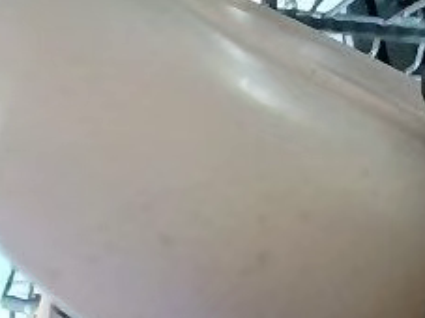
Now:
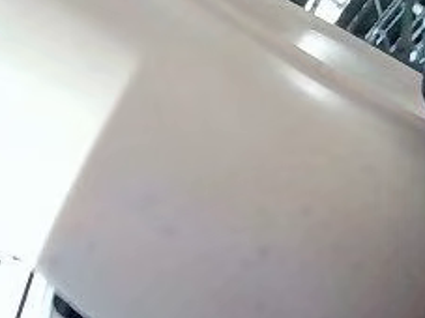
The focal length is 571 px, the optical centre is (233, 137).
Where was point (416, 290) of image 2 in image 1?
moved
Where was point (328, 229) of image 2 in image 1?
moved
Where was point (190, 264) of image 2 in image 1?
moved
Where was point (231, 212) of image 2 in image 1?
moved
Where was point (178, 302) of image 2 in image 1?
moved
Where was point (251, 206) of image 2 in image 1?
moved
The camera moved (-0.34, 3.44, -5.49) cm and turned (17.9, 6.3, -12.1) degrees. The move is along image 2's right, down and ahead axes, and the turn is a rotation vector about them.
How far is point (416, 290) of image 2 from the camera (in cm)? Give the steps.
In image 1: it moved, so can't triangulate
Depth ≈ 7.5 cm
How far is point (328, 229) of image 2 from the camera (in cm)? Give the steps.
In image 1: it moved, so can't triangulate
Depth ≈ 7.8 cm
